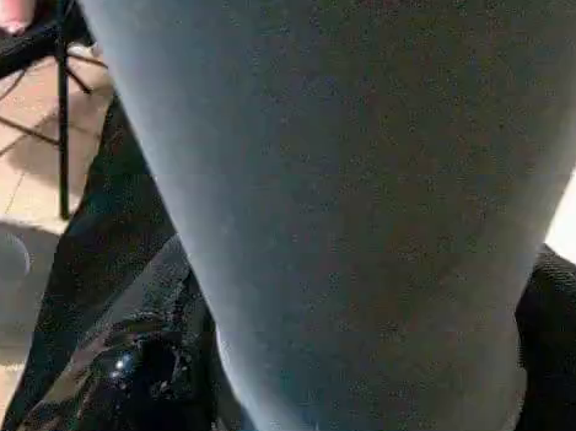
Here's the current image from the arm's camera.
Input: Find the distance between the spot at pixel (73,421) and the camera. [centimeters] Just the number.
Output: 6.2
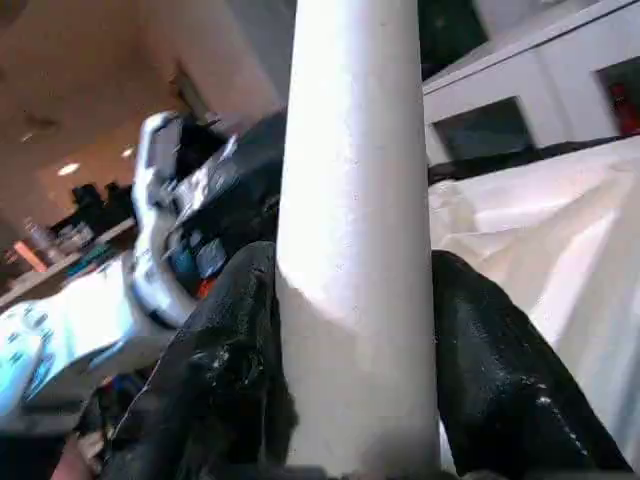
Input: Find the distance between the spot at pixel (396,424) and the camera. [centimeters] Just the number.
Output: 7.9
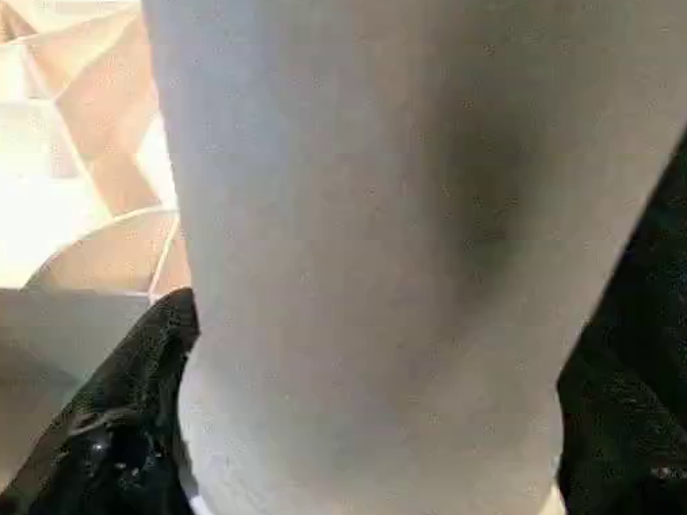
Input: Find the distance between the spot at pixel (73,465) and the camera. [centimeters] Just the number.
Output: 6.3
